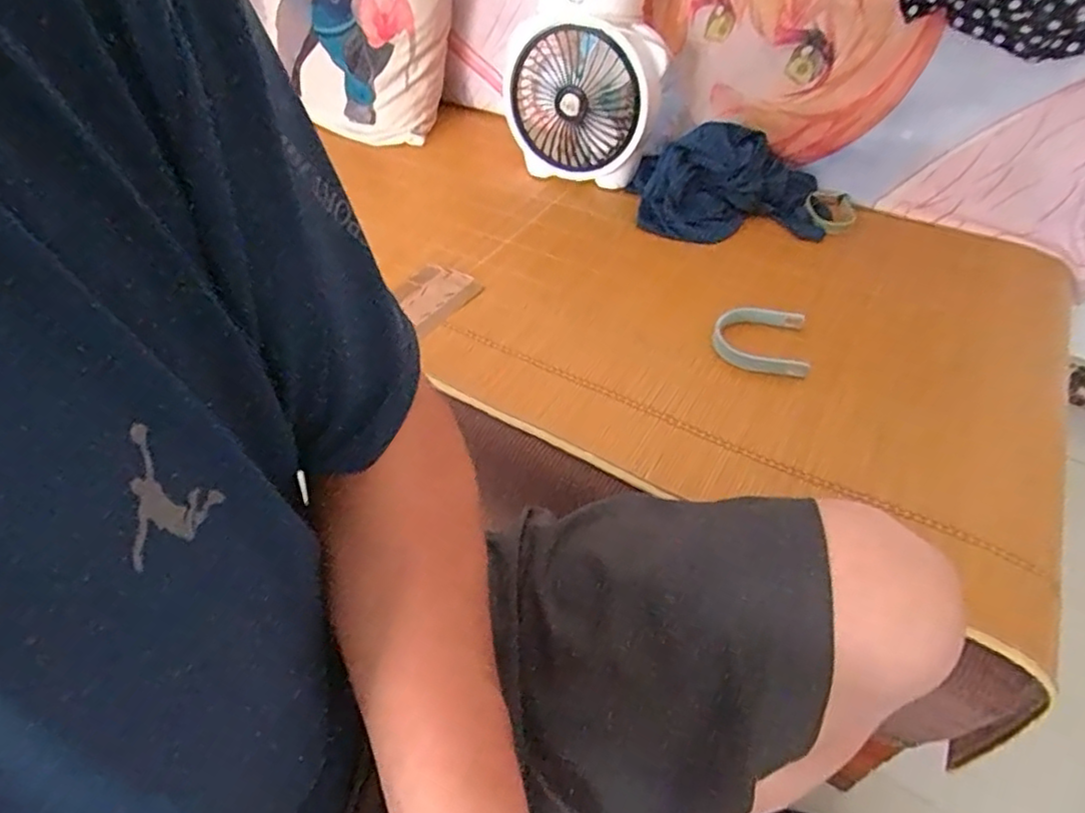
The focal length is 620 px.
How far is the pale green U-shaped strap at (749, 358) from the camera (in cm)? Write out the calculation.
Endpoints: (714, 351), (809, 363)
True size ≈ 10.5 cm
Size in pixels = sqrt((809 - 714)^2 + (363 - 351)^2) = 96 px
Depth = focal length * true size / size in pixels = 620 * 10.5 / 96 = 67.8 cm
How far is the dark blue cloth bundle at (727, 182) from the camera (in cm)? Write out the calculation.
Endpoints: (628, 186), (817, 182)
True size ≈ 27.0 cm
Size in pixels = sqrt((817 - 628)^2 + (186 - 182)^2) = 189 px
Depth = focal length * true size / size in pixels = 620 * 27.0 / 189 = 88.6 cm
